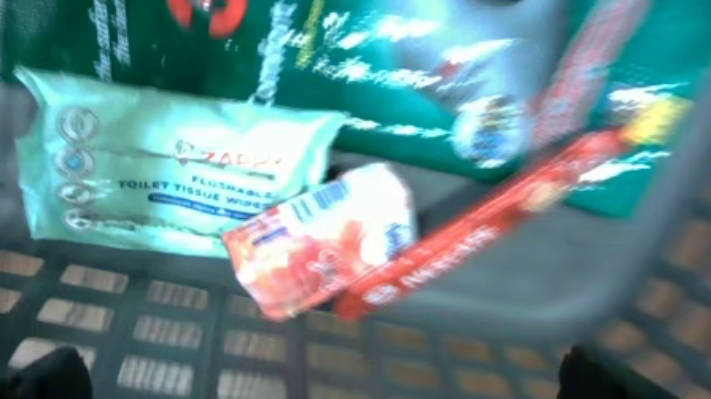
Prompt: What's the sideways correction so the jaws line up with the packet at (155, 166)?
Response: Should be 6.7 cm left.

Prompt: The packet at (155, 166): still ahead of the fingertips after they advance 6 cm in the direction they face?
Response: yep

